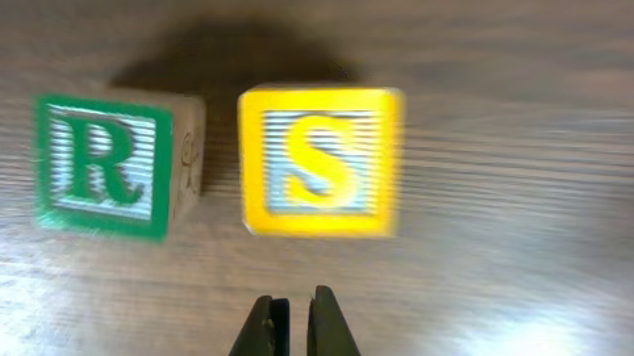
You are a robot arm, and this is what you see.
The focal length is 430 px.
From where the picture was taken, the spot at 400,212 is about twelve centimetres away.
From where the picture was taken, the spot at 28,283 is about thirteen centimetres away.
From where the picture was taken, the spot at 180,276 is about thirteen centimetres away.
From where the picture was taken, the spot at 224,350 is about thirteen centimetres away.
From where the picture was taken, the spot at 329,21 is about eleven centimetres away.
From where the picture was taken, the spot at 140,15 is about eleven centimetres away.
